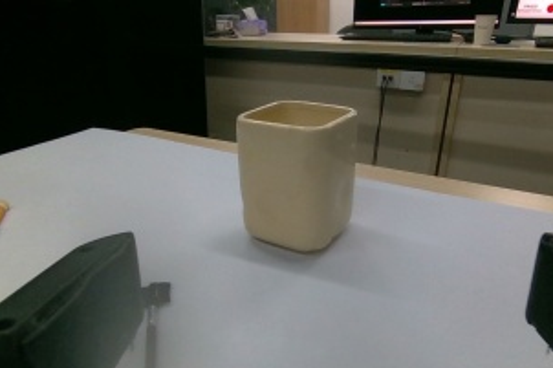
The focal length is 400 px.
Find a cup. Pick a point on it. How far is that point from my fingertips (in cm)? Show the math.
Where the fingertips would meet: at (329, 241), depth ≈ 11.2 cm
Cup: at (297, 134), depth ≈ 28.8 cm
Ahead = object depth - fingertip depth = 28.8 - 11.2 = 17.6 cm
Right of the fingertips ≈ -0.9 cm
Down from the fingertips ≈ -6.7 cm
Straight-line distance = √(ahead² + right² + down²) = √(17.6² + (-0.9)² + (-6.7)²) = 18.9 cm
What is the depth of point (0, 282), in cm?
30.6
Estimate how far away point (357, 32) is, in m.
1.716
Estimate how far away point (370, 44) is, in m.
1.172
